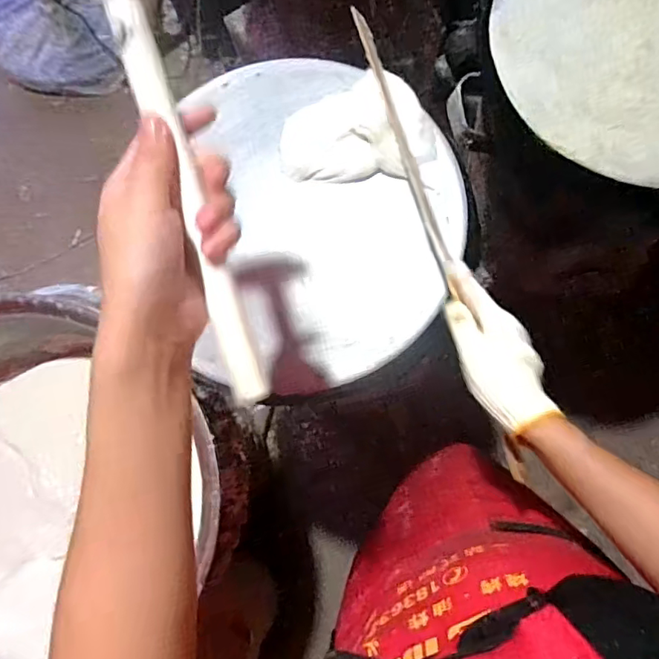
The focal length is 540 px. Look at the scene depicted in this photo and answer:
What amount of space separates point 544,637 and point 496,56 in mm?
580

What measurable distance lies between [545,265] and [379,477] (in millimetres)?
690

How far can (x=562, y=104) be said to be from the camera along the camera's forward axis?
57.0cm

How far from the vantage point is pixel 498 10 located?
602 mm

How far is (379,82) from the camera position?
22.97 inches

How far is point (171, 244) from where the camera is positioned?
0.30 m

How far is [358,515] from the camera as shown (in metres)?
1.40

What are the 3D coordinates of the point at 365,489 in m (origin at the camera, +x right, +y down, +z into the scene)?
(0.097, 0.411, 1.383)

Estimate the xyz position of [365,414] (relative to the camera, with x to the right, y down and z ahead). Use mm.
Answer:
(95, 212, 1352)

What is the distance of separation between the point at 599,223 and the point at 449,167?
2.644 ft

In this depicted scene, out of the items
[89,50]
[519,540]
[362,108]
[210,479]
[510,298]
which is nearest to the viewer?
[519,540]

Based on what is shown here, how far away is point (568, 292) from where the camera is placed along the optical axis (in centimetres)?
132.3

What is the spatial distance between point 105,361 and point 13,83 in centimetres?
174.2

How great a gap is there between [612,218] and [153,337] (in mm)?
1184

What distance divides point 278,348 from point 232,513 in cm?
38.6

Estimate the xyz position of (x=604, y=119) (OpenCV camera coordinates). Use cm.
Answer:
(30.6, -23.4, 56.3)

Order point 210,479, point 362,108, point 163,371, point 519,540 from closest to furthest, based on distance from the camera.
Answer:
point 163,371, point 519,540, point 362,108, point 210,479

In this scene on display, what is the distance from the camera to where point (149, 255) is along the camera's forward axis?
0.29m

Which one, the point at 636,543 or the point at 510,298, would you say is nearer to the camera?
the point at 636,543

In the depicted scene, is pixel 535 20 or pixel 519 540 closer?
pixel 519 540

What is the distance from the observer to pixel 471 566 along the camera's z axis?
434mm

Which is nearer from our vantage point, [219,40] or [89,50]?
[219,40]

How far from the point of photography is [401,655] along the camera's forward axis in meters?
0.39
